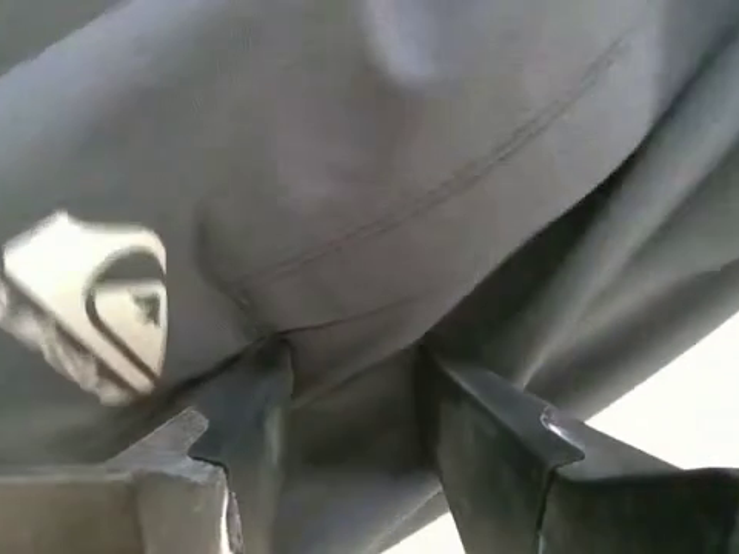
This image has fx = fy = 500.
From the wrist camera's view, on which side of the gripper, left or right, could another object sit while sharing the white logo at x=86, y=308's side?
Left

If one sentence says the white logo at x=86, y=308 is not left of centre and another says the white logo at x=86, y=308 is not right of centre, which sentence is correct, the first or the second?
The second

